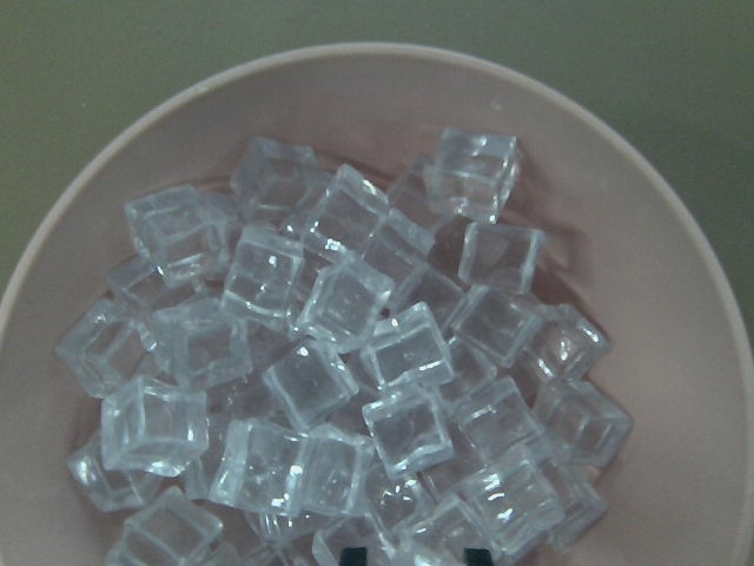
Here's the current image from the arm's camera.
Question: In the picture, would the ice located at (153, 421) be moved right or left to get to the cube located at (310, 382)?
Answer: Right.

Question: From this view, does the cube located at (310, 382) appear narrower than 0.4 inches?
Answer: No.

